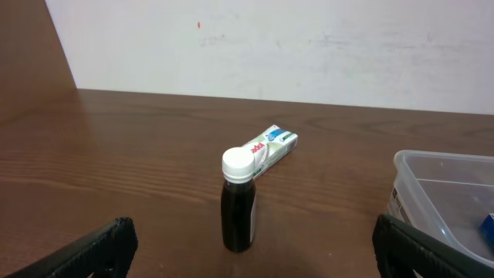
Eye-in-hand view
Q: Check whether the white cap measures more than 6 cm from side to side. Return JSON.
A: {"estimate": false}
